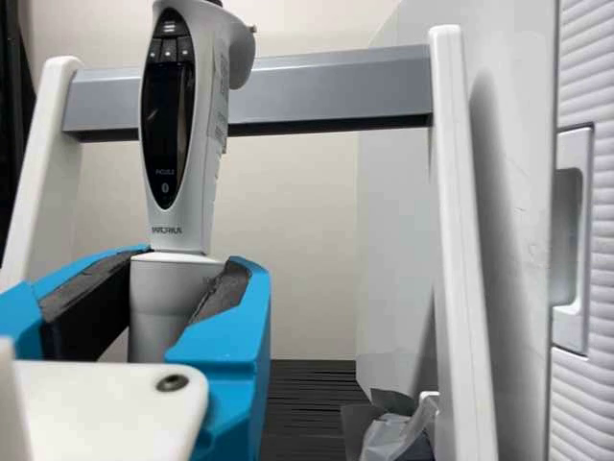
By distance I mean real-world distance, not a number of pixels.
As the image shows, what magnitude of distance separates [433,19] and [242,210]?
693 mm

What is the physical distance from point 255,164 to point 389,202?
1.914ft

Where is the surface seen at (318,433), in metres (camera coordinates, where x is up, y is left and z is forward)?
(-0.248, -0.014, 0.517)

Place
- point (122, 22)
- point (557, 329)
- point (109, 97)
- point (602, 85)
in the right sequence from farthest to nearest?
point (122, 22), point (109, 97), point (557, 329), point (602, 85)

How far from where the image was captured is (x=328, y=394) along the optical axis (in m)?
0.618

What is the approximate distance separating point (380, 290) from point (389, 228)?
76 millimetres

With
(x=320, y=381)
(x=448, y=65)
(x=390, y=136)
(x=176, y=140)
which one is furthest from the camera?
(x=320, y=381)

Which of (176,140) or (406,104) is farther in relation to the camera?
(406,104)

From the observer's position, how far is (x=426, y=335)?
34.9 centimetres

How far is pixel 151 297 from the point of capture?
12.0 cm

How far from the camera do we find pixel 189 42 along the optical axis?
0.120 meters

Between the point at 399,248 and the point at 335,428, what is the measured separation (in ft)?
0.868

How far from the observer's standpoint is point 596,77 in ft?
0.635

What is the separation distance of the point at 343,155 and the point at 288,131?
67.3cm

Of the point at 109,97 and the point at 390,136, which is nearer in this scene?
the point at 109,97

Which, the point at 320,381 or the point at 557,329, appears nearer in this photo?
the point at 557,329

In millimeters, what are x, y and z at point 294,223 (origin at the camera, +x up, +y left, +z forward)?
(18, 29, 962)

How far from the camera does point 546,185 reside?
0.733 ft

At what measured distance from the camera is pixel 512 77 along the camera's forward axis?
9.80 inches

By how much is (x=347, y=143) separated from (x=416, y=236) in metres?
0.600

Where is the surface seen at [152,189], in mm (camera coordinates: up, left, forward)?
(13, 47, 127)

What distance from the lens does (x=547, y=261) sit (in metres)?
0.224

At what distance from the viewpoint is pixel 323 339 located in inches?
37.65
